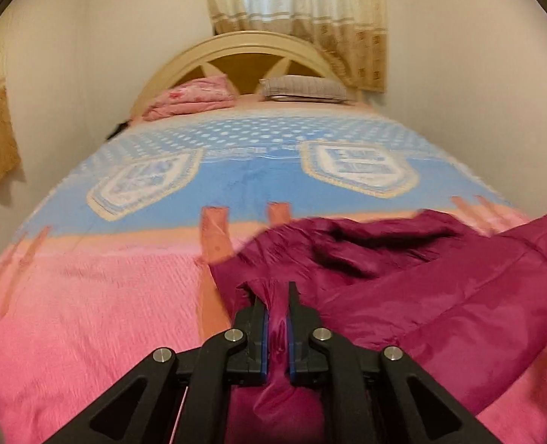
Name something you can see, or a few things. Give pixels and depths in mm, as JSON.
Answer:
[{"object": "folded pink blanket", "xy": [191, 96], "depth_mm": 1161}, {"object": "maroon puffer jacket", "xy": [440, 281], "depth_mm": 203}, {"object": "striped pillow", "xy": [304, 87], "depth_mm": 1311}, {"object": "arched cream headboard", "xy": [248, 51], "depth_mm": 1359}, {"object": "bed", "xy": [81, 308], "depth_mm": 224}]

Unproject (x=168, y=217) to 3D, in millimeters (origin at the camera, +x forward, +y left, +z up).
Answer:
(390, 190, 9)

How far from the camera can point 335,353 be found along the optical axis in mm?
64

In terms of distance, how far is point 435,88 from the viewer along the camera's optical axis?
1.378 meters

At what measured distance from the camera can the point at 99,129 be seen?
1533 mm

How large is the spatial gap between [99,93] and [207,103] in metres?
1.207

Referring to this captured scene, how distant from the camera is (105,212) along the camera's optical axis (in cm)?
40.8

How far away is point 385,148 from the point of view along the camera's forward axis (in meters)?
0.698

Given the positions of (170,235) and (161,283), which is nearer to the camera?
(161,283)

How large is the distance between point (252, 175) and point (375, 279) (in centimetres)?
36.2

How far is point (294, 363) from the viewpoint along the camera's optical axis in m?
0.065

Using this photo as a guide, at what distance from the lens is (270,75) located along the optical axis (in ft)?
4.880

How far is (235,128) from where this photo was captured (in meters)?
0.838

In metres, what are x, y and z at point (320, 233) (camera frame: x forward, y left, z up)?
(0.273, -0.056, -0.014)

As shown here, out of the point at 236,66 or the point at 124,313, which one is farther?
the point at 236,66

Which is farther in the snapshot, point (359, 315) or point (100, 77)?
point (100, 77)

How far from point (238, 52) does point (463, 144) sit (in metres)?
1.795

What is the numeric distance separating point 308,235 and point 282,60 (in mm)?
1673
